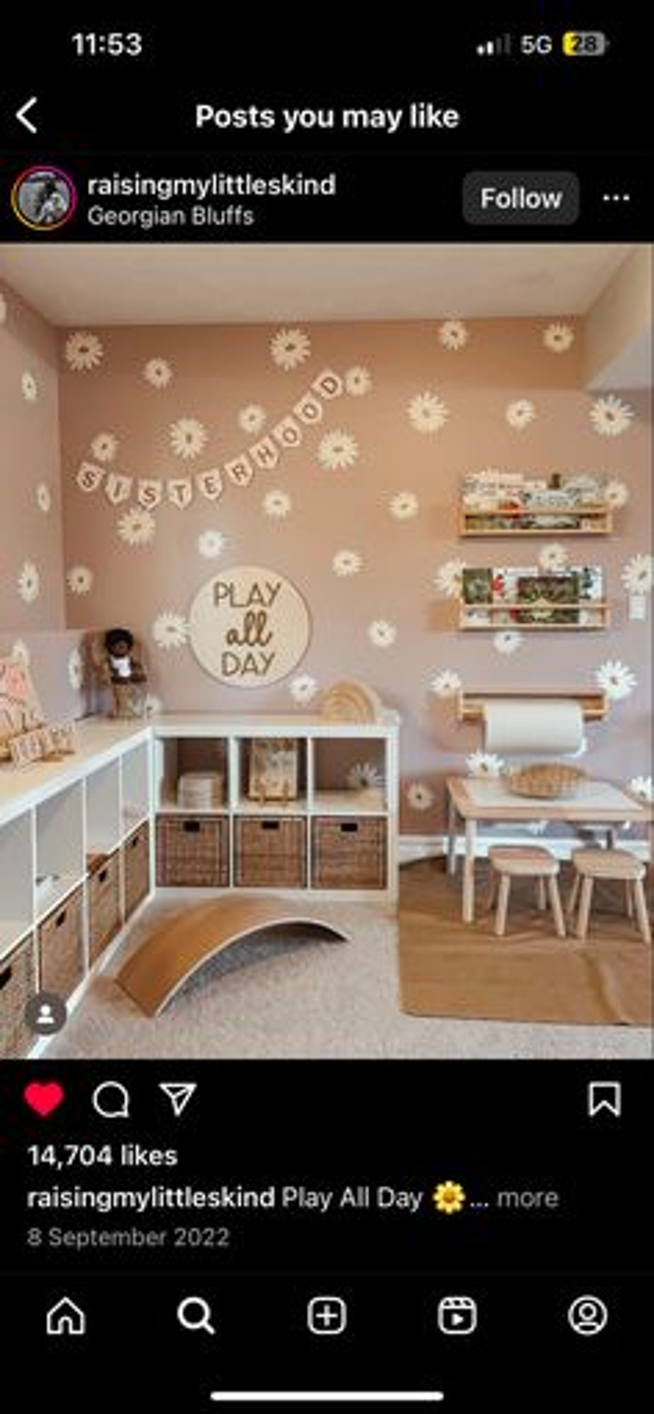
In camera coordinates, the wooden stool at pixel <525, 869> has a depth of 300 cm.
The round wooden sign at pixel <250, 627> is approximately 47 cm in width.
To fit around the wooden stool at pixel <525, 869>, the fingers should spread 25 cm.
The estimate for the length of the roll of paper at pixel <533, 727> is 37 cm.
Based on the photo, the length of the woven storage basket at pixel <103, 905> is estimated at 32 cm.
The camera sees the roll of paper at pixel <533, 727> at a depth of 360 cm.
In this photo, of the round wooden sign at pixel <250, 627> and the woven storage basket at pixel <103, 905>, the more distant one is the round wooden sign.
